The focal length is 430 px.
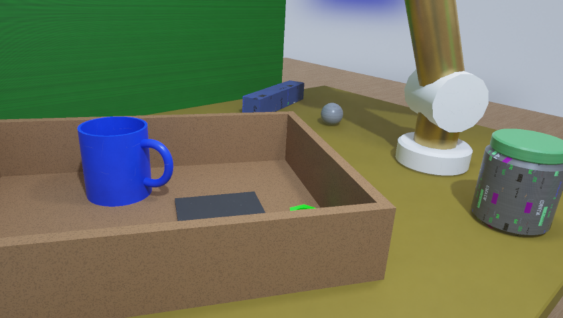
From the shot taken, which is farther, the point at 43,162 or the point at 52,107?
the point at 52,107

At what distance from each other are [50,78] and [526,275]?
876mm

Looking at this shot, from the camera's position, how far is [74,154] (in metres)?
0.558

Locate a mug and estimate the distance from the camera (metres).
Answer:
(119, 160), 0.470 metres

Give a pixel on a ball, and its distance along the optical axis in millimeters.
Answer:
(331, 114), 803 millimeters

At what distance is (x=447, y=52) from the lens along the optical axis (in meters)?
0.571

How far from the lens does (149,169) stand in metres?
0.511

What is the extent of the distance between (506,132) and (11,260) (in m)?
0.495

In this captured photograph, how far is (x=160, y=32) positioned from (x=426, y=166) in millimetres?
685

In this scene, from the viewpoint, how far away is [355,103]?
1002 mm

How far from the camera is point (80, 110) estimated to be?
3.022ft

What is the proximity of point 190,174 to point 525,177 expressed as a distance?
401mm

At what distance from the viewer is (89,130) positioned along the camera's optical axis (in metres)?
0.503

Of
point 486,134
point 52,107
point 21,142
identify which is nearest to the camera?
point 21,142

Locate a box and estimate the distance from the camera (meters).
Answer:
(273, 97), 0.878 meters

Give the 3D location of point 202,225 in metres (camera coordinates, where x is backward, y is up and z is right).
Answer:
(-0.324, -0.050, -0.060)

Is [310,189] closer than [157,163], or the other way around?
[310,189]

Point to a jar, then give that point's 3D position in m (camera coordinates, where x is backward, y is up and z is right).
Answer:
(519,182), at (-0.453, -0.025, 0.252)

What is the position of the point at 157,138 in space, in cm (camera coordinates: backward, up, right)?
(-58.0, 2.7, -16.8)

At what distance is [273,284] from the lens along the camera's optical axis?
1.184ft

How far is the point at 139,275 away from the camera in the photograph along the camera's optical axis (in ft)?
1.059
